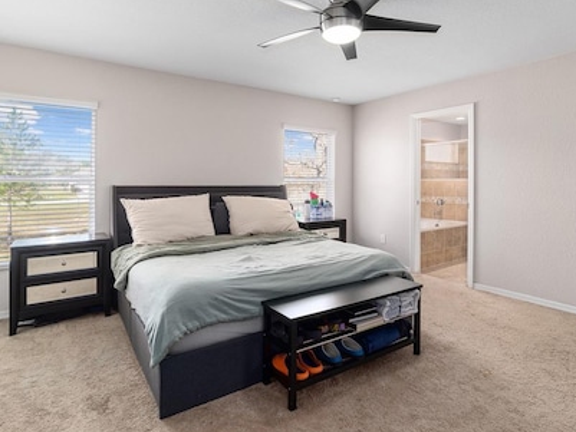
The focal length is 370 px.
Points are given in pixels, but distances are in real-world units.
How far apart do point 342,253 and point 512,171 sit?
87.0 inches

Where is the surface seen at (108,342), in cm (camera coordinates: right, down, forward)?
(-133, 93, 305)

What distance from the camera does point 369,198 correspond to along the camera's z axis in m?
5.45

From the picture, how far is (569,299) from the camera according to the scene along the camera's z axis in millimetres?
3325

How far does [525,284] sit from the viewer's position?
367cm

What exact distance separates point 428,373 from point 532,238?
2.12 metres

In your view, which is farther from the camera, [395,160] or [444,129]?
[444,129]

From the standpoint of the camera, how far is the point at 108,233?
3.96m

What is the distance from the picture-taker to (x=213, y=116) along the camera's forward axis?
4417 mm

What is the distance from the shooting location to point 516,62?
3.40 meters

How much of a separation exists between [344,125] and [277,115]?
3.91ft

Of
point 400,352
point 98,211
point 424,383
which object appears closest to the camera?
point 424,383

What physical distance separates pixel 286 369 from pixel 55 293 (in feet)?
7.38

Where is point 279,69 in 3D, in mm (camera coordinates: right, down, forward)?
(-72, -1574, 3844)

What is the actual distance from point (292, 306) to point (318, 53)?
2325mm

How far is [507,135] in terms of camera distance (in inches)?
144

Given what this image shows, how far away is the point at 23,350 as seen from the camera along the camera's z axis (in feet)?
9.73

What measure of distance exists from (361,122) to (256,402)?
14.2 feet

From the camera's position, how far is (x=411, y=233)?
190 inches

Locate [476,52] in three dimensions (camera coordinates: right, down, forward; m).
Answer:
(1.76, -1.53, 3.17)

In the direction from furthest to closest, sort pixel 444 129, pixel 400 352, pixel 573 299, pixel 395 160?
1. pixel 444 129
2. pixel 395 160
3. pixel 573 299
4. pixel 400 352

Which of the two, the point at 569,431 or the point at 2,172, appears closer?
the point at 569,431

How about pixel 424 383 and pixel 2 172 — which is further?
pixel 2 172
